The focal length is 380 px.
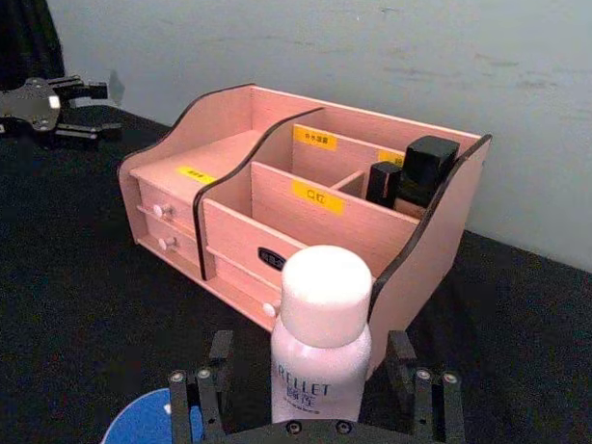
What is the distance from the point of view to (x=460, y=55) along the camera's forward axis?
1.272 ft

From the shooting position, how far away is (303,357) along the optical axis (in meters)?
0.15

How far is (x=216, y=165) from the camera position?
0.38 metres

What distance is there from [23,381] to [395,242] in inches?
10.98

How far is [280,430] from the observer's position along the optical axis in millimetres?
101

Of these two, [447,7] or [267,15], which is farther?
[267,15]

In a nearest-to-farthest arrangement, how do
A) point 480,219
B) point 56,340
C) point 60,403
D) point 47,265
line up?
point 60,403
point 56,340
point 47,265
point 480,219

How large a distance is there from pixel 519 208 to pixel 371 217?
0.771ft

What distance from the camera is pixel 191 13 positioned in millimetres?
590

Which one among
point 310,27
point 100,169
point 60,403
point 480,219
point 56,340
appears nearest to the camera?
point 60,403

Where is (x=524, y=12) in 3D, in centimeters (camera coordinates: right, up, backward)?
(20.7, 19.0, -34.2)

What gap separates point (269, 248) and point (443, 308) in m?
0.17

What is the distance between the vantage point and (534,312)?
1.093ft

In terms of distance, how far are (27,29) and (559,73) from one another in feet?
3.27

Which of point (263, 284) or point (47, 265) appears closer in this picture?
point (263, 284)

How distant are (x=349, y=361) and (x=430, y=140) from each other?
0.18 metres

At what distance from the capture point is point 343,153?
0.34 meters

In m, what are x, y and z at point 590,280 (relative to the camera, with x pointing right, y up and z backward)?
(0.289, -0.058, -0.372)

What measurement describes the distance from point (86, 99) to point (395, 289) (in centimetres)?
94.3

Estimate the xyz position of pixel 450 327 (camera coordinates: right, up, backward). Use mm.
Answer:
(129, -89, -316)

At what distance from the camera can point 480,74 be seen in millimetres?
384

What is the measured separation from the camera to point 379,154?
1.049 ft

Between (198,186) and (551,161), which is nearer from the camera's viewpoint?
(198,186)
